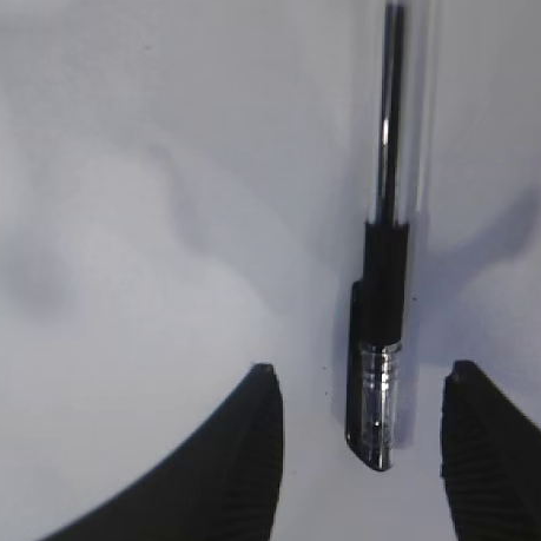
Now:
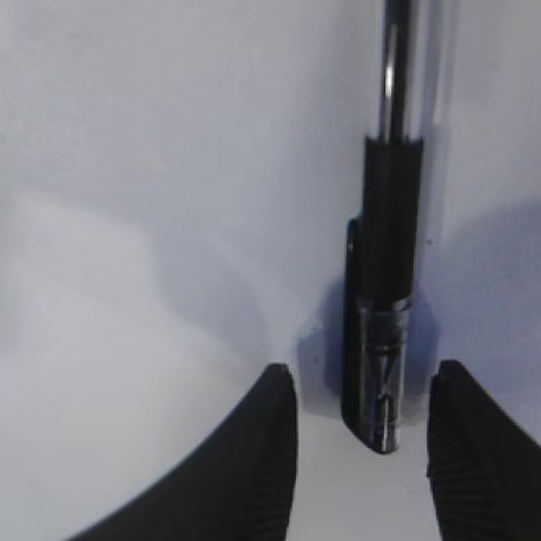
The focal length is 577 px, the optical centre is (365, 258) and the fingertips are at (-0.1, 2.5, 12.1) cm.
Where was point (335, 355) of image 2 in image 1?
[340, 390]
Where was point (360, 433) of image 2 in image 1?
[360, 453]
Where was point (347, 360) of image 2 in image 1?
[350, 393]
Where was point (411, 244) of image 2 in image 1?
[401, 300]
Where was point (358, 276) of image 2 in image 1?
[359, 325]
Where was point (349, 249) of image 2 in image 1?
[353, 303]
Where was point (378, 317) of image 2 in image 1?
[376, 357]
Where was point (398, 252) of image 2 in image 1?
[390, 306]
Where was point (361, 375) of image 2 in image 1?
[362, 405]
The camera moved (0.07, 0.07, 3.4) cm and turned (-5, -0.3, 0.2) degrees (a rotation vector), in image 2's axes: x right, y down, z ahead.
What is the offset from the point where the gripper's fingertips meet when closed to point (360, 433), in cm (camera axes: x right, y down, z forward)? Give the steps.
In image 1: (360, 453)
Lens distortion: small
Corrected for the turn = (360, 453) rotated by (5, 0.3, -0.2) degrees = (364, 398)
Parallax in y = 398 - 433 = -35 px
Pixels from centre = 398 - 258 = 140 px
Depth = (focal length · move down - pixels from centre · move ahead) / parallax = (577 · 0.07 - 140 · 3.4) / (-35) = (40.39 - 476) / (-35) = -435.61 / (-35) = 12.4 cm
Right of the camera = (x - centre x) · depth / focal length = (360 - 365) · 12.4 / 577 = -0.1 cm
Down from the camera = (y - centre y) · depth / focal length = (433 - 258) · 12.4 / 577 = 3.8 cm
Offset = (right, down, depth) - fingertips = (-0.1, 3.8, 12.4) - (-0.1, 2.5, 12.1) = (0.0, 1.3, 0.3) cm
Would the fingertips close on that exact spot? maybe
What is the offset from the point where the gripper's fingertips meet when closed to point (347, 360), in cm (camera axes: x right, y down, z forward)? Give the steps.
In image 1: (350, 393)
Lens distortion: small
Corrected for the turn = (350, 393) rotated by (5, 0.3, -0.2) degrees = (354, 341)
Parallax in y = 341 - 360 = -19 px
Pixels from centre = 341 - 258 = 83 px
Depth = (focal length · move down - pixels from centre · move ahead) / parallax = (577 · 0.07 - 83 · 3.4) / (-19) = (40.39 - 282.2) / (-19) = -241.81 / (-19) = 12.7 cm
Right of the camera = (x - centre x) · depth / focal length = (347 - 365) · 12.7 / 577 = -0.4 cm
Down from the camera = (y - centre y) · depth / focal length = (360 - 258) · 12.7 / 577 = 2.2 cm
Offset = (right, down, depth) - fingertips = (-0.4, 2.2, 12.7) - (-0.1, 2.5, 12.1) = (-0.3, -0.3, 0.6) cm
Would the fingertips close on that exact spot? maybe
